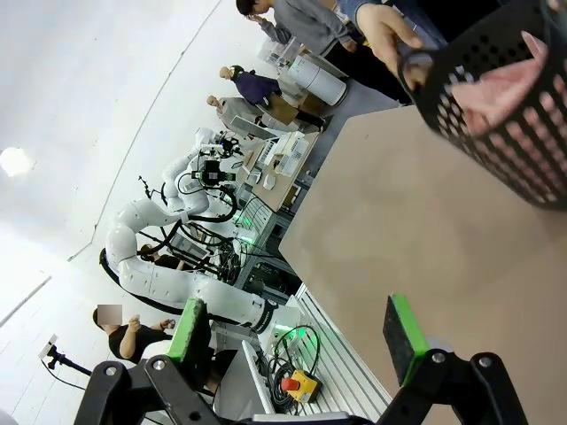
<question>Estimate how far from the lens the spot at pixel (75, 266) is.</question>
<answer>Depth: 368.8 centimetres.</answer>
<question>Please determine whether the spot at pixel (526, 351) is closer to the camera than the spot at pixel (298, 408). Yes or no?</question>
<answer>Yes.</answer>
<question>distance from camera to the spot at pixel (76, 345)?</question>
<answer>253.5 centimetres or so.</answer>
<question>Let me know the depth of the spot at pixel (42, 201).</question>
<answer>Its depth is about 370.4 centimetres.</answer>
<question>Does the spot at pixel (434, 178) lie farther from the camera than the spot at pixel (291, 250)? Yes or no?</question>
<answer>No.</answer>
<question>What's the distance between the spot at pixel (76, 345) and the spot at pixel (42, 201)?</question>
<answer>Estimated: 239.9 centimetres.</answer>
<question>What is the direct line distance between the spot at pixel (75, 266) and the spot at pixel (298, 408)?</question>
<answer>Roughly 402.4 centimetres.</answer>
